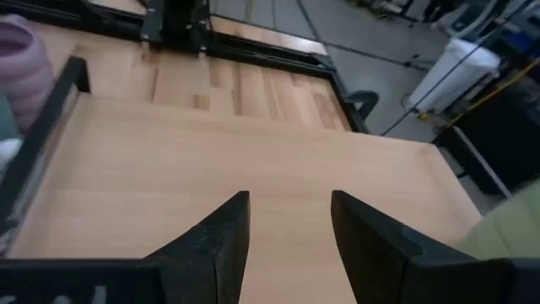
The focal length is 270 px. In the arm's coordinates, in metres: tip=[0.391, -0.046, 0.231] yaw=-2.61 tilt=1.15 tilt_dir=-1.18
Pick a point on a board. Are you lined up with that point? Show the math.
Board: at (252, 169)
Spot straight below the gripper: (237, 282)
Gap right in the image ≈ 0.004 m
Gap up in the image ≈ 0.096 m
Image right, in the arm's axes = (cos(yaw), sin(yaw)) = (cos(-2.61), sin(-2.61)) = (-0.862, -0.507)
Image up, in the arm's axes = (-sin(yaw), cos(yaw)) = (0.507, -0.862)
Move = gap right · image right + gap up · image up = 0.004 · (-0.862, -0.507) + 0.096 · (0.507, -0.862) = (0.045, -0.085) m
Target = tip + move = (0.391, -0.046) + (0.045, -0.085) = (0.436, -0.131) m
Length of the move = √(0.045² + (-0.085)²) = 0.096 m
Lined up (within 0.02 m)? 0.096 ≥ 0.02, so no
